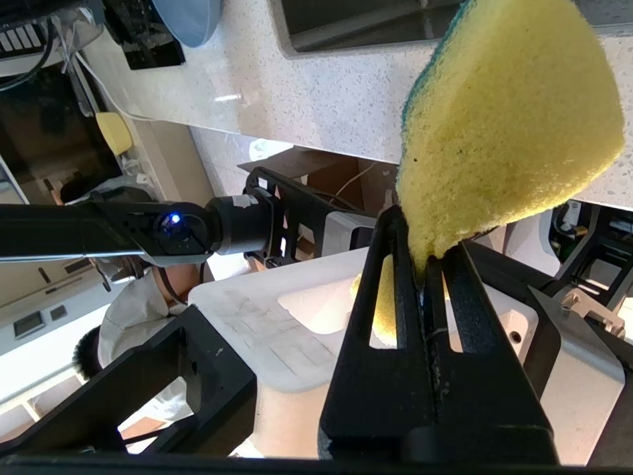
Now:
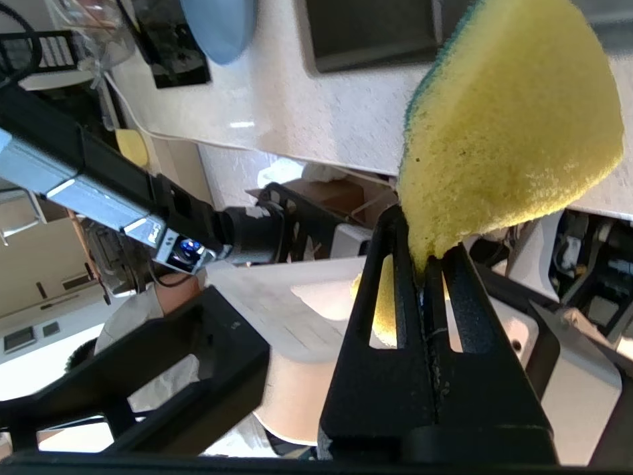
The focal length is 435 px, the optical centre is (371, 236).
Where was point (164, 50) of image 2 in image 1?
[133, 26]
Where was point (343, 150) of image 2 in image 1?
[327, 135]
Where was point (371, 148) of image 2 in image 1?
[355, 134]
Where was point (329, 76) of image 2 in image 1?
[306, 56]
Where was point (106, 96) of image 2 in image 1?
[81, 78]
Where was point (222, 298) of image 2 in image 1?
[204, 319]
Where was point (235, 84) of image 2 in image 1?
[209, 65]
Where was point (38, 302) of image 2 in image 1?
[42, 287]
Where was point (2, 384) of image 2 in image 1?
[17, 369]
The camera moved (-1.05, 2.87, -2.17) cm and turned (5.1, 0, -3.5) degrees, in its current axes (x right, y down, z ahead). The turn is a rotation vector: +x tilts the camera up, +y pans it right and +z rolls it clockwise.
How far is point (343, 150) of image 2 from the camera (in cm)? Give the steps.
Same point in image 1: (327, 135)
Lens distortion: small
Without the rotation = (327, 135) rotated by (-5.1, 0, 3.5) degrees = (333, 173)
Shift in y = 173 - 150 = 23 px
Pixels from centre = 173 - 236 = -63 px
Depth = (focal length * move down - pixels from centre * move ahead) / shift = (435 * 2.87 - (-63) * (-2.17)) / 23 = (1248.45 - 136.71) / 23 = 1111.74 / 23 = 48.3 cm
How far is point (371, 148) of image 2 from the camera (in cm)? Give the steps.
Same point in image 1: (355, 134)
Lens distortion: small
Without the rotation = (355, 134) rotated by (-5.1, 0, 3.5) degrees = (360, 173)
Shift in y = 173 - 148 = 25 px
Pixels from centre = 173 - 236 = -63 px
Depth = (focal length * move down - pixels from centre * move ahead) / shift = (435 * 2.87 - (-63) * (-2.17)) / 25 = (1248.45 - 136.71) / 25 = 1111.74 / 25 = 44.5 cm
